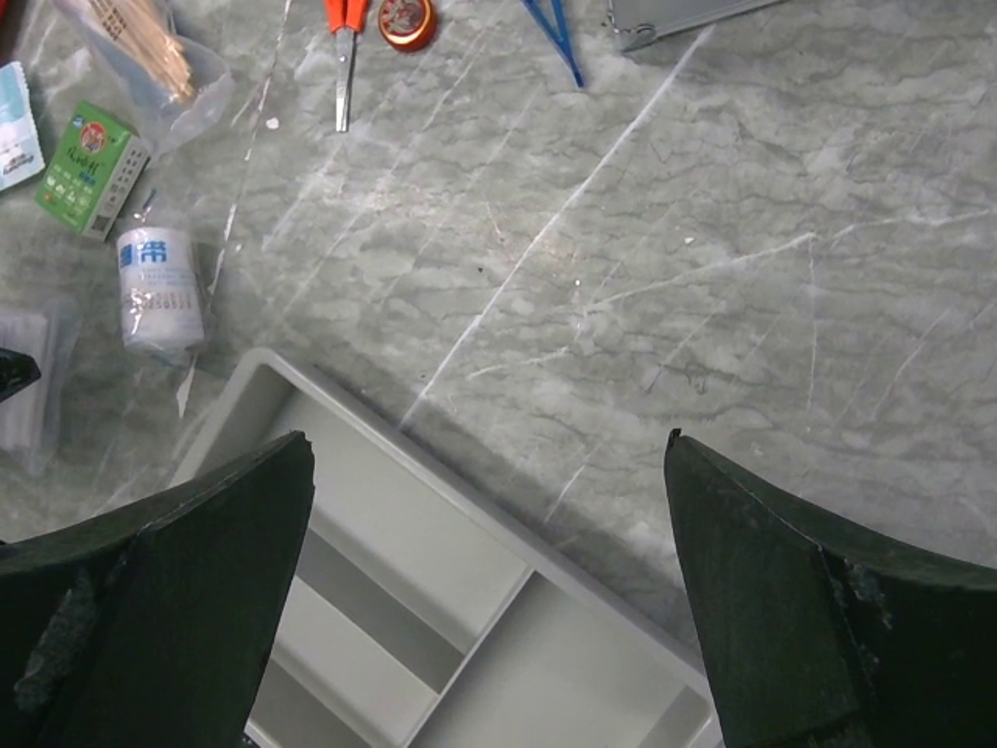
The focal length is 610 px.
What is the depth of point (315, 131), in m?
0.286
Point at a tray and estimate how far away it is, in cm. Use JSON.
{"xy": [438, 630], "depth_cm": 27.4}
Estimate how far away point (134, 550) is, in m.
0.079
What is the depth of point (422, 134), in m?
0.274
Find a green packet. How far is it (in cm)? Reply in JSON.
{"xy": [98, 162], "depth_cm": 29.5}
